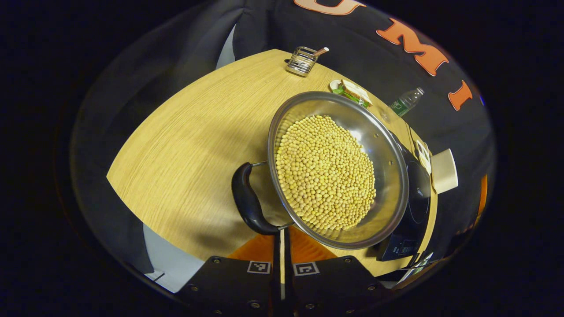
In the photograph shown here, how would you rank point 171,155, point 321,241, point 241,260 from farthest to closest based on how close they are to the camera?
point 171,155, point 321,241, point 241,260

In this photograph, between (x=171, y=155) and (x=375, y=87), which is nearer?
(x=171, y=155)

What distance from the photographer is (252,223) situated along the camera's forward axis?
0.109 m

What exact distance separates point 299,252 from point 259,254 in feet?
0.096

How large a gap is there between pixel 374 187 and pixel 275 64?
0.511 metres

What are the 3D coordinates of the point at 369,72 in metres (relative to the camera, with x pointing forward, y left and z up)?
(0.436, -0.418, 0.474)

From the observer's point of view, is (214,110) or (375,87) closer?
(214,110)

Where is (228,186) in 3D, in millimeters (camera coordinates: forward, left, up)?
(181, 72, -40)

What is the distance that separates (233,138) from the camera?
0.704ft

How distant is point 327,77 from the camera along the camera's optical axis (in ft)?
1.465

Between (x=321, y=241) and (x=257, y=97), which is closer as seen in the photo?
(x=321, y=241)

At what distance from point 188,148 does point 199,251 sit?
0.172 meters

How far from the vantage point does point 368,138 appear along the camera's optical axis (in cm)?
25.4

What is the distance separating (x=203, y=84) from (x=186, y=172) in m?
0.239

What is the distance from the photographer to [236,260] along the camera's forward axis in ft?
0.213

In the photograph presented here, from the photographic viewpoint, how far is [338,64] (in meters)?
0.497

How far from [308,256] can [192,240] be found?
15.4 centimetres

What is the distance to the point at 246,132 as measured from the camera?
22.7 centimetres

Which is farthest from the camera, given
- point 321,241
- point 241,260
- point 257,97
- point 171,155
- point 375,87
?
point 375,87

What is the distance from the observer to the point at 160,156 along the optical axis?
0.158 m

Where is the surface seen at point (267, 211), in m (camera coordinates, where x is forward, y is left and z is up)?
(0.182, 0.019, -0.080)

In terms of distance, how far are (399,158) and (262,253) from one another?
311 millimetres

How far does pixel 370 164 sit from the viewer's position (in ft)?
0.821
